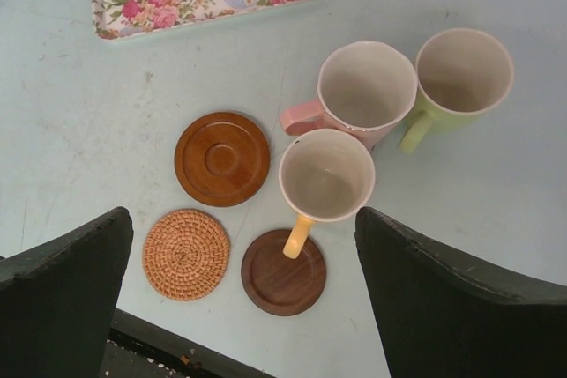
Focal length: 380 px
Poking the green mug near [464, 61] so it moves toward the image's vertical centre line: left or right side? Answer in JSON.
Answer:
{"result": "right"}
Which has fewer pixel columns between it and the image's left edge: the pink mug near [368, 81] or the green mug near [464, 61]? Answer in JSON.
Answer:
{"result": "the pink mug"}
